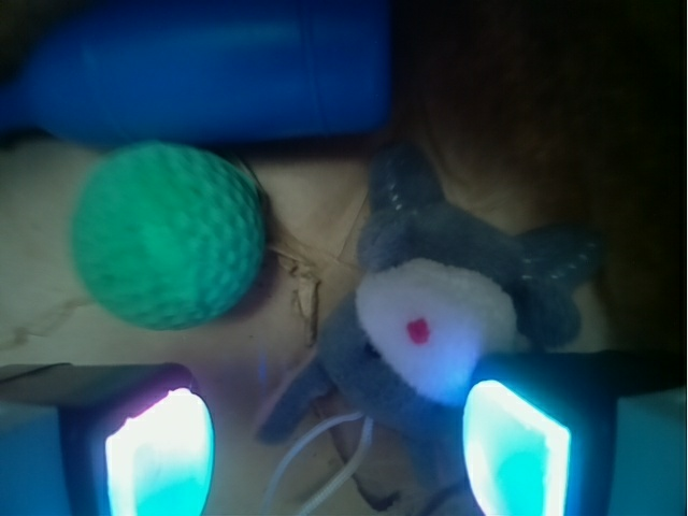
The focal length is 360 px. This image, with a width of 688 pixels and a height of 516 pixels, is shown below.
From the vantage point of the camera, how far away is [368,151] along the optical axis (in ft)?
0.272

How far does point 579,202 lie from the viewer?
8.3cm

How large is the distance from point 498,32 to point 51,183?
0.111 m

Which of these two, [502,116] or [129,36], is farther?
[502,116]

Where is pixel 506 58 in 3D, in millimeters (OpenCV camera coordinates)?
(43, -49, 81)

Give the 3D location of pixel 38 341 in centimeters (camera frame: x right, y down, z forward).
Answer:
(-6.5, 1.8, 7.4)

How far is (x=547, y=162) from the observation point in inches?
3.26

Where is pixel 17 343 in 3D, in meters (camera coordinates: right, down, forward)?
(-0.070, 0.018, 0.074)

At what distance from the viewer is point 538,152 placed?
83 millimetres

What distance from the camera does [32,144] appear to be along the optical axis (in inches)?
3.06

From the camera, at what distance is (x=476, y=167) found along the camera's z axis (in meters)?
0.083

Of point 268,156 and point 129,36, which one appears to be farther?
point 268,156

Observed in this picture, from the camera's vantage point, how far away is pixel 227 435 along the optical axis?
0.076 meters

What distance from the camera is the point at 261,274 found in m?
0.079

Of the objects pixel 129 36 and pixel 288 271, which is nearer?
pixel 129 36

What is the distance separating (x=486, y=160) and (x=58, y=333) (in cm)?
10.6

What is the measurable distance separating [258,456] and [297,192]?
59 mm

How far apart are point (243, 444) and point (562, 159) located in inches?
3.91

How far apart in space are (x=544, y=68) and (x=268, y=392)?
99 millimetres

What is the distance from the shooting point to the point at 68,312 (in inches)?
2.97

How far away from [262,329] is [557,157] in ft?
0.265
